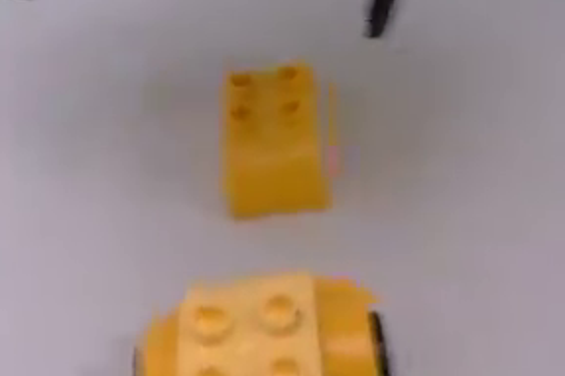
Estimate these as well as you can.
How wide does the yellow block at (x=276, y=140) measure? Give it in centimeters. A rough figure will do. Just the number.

3

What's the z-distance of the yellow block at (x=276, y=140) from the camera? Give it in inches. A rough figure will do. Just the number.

9

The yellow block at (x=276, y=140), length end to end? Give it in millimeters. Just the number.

48

